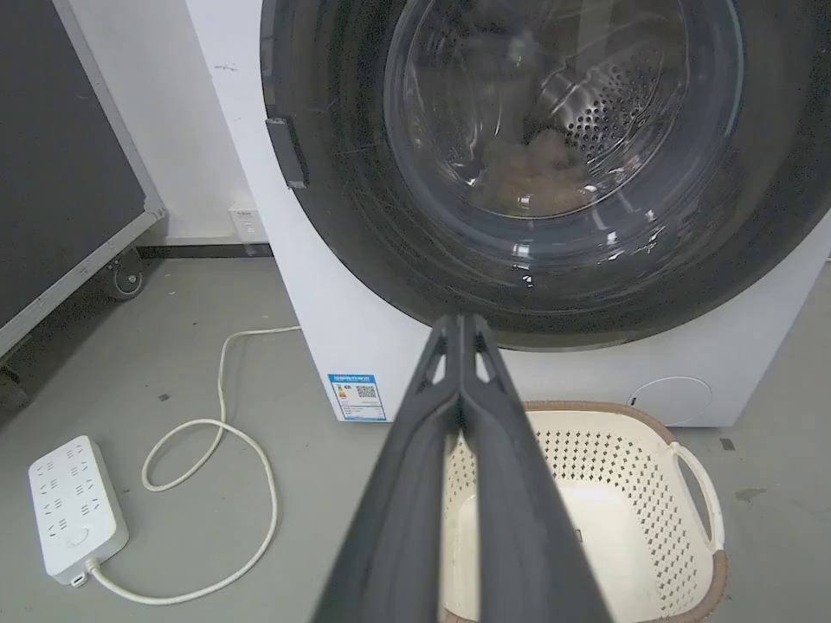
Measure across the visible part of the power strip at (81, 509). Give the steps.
True size ≈ 11.3 cm
Opposite edges: (38, 525), (116, 498)
Size in the image = √((116 − 38)² + (525 − 498)²) = 83 px
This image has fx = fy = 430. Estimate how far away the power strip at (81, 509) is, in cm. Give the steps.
Depth = focal length × true size ÷ size in the image = 430 × 11.3 ÷ 83 = 58.5 cm
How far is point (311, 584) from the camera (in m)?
0.519
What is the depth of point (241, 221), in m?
1.082
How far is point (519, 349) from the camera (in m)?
0.487
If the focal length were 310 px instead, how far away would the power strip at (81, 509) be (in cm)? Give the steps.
Depth = focal length × true size ÷ size in the image = 310 × 11.3 ÷ 83 = 42.2 cm
